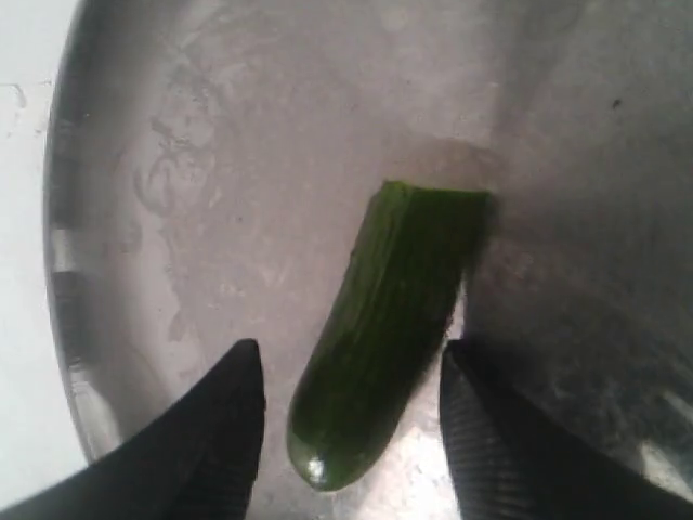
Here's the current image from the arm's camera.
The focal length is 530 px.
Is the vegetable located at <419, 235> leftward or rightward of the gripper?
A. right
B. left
A
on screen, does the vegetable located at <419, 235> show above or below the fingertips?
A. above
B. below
A
